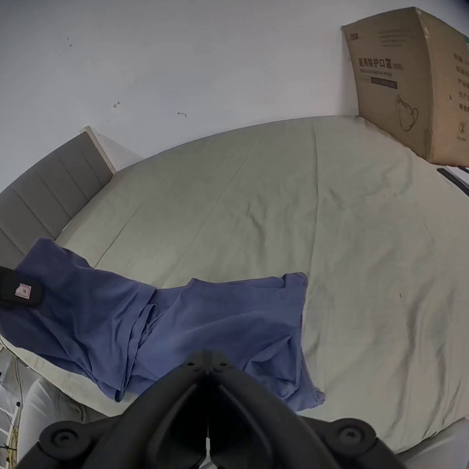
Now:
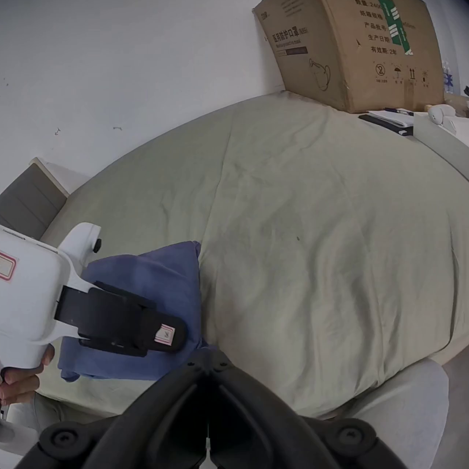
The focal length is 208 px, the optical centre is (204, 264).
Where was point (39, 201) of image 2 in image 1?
[85, 172]
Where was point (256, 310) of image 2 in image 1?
[365, 362]
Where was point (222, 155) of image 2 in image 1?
[313, 175]
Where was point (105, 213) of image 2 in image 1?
[171, 205]
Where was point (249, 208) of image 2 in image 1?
[355, 249]
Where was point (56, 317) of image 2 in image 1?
moved
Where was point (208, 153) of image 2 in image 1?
[296, 168]
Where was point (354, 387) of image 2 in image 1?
[422, 436]
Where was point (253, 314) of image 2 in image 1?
[362, 366]
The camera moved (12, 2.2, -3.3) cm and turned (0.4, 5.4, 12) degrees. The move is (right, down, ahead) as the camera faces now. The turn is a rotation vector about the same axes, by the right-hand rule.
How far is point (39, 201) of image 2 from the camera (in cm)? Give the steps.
Match in image 1: (85, 172)
Lens distortion: too large to triangulate
Depth ~ 94.5 cm
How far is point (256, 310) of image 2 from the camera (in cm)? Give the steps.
Match in image 1: (365, 362)
Lens distortion: too large to triangulate
Depth ~ 21.2 cm
